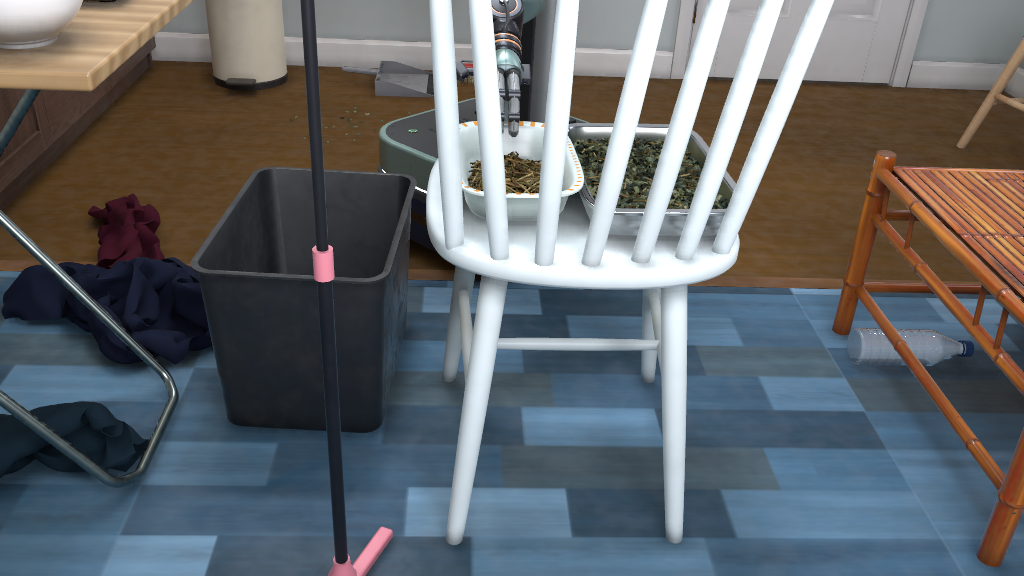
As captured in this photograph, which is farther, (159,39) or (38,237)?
(159,39)

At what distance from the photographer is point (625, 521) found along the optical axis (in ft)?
4.585

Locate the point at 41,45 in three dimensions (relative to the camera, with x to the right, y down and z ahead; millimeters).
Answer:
(-518, -267, 1006)

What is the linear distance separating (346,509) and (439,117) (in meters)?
0.660

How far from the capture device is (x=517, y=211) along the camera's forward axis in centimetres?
121.4

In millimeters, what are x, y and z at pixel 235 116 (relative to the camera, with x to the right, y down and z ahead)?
(-856, -531, 2831)

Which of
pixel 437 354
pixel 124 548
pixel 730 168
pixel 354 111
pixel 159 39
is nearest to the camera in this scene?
pixel 124 548

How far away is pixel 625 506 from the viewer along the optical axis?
1426 mm

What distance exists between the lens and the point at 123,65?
113.33 inches

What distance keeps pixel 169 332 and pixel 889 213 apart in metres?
1.384

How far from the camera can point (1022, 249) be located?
4.734 feet

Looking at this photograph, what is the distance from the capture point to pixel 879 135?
117.02 inches

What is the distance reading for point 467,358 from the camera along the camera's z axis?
137.4cm

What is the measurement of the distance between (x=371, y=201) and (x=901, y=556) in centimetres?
109.1

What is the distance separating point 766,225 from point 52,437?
67.20 inches

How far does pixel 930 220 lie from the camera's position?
1521 mm

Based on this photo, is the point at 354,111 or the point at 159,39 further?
the point at 159,39

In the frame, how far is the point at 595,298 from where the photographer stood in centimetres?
197.6

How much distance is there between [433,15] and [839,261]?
1520 mm

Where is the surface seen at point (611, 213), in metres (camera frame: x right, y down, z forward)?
(0.118, -0.088, 1.080)

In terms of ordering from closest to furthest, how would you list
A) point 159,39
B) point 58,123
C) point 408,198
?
point 408,198 → point 58,123 → point 159,39

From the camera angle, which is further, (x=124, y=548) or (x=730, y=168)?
(x=730, y=168)

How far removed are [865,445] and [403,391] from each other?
2.681 ft
